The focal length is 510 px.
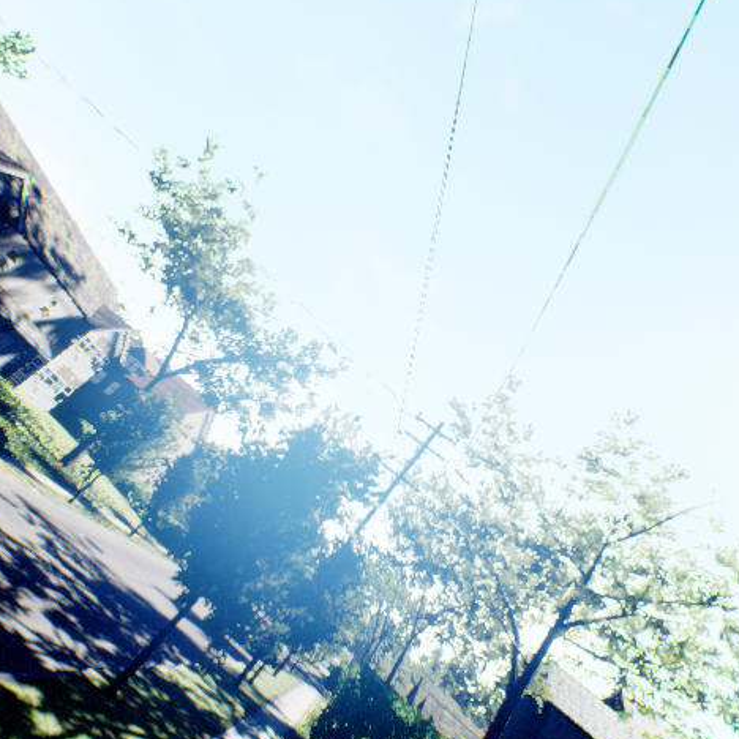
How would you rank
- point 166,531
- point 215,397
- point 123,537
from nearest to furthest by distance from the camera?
1. point 123,537
2. point 215,397
3. point 166,531

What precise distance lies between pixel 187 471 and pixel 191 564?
22767 mm

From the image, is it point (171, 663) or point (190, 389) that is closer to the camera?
point (171, 663)

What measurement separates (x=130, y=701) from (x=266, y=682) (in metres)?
14.5

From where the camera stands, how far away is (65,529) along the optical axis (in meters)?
17.3

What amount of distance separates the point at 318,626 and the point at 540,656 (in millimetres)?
8675

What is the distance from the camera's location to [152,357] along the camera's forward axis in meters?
54.2

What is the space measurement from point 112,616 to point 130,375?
43.2m

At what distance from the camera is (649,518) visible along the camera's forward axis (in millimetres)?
16905

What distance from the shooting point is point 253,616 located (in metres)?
9.02

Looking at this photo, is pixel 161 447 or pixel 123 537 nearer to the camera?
pixel 161 447

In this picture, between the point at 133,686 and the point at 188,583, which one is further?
the point at 133,686

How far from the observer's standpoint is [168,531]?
40151 millimetres

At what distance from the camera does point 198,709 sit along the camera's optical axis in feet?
37.1

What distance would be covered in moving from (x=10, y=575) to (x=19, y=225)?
1041 inches

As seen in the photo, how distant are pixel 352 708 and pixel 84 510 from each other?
1494 cm

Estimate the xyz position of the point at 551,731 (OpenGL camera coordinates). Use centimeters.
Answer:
(944, -1884, -2548)

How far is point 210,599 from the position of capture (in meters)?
9.20

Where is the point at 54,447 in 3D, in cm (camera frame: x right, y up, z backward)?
(-1898, -480, -3070)

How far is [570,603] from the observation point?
731 inches

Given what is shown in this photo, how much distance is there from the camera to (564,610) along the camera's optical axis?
1874 cm

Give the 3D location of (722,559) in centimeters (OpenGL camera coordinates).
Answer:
(1133, -615, -1584)

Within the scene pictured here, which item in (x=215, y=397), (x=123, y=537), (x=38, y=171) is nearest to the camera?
(x=123, y=537)
